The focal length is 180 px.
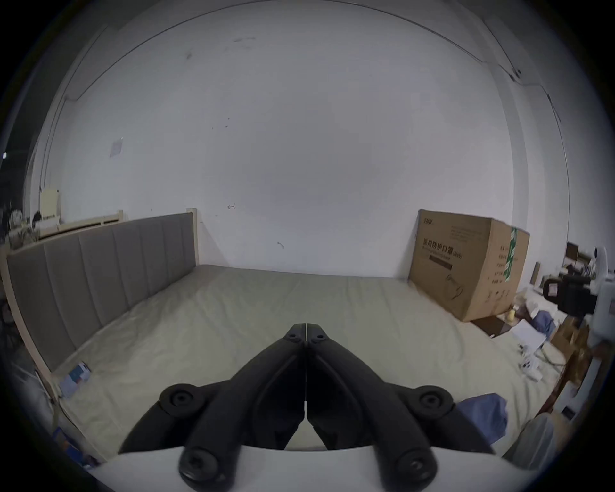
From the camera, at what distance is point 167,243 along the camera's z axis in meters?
0.773

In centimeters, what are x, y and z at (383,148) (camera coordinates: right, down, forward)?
(49.2, -63.7, 100.3)

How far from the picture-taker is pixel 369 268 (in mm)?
1190

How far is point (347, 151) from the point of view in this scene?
1013 mm

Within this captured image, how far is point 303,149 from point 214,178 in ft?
1.958

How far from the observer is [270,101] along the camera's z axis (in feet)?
3.018

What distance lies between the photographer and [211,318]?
1.904 feet

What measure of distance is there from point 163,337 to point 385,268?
4.212 ft

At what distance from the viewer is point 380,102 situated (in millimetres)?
919

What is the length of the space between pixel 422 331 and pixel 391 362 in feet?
0.813

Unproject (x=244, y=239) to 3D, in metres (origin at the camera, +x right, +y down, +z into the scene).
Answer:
(-0.405, -0.050, 1.122)

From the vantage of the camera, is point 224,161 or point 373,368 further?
point 224,161

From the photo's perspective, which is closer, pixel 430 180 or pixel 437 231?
pixel 437 231

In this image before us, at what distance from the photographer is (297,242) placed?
1.137m

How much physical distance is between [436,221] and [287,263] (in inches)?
38.54

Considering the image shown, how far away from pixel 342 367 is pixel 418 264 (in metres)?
1.272

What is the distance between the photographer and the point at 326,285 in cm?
97.9

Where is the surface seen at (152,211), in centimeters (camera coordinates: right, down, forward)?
(-119.1, -27.1, 104.7)

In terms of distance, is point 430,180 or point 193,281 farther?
point 430,180

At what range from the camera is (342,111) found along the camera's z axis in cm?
94.5

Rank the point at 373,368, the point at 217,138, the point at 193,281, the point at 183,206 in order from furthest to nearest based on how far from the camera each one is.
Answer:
the point at 183,206
the point at 217,138
the point at 193,281
the point at 373,368

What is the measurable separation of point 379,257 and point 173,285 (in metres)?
1.262

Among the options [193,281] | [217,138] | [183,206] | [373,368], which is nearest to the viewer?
[373,368]
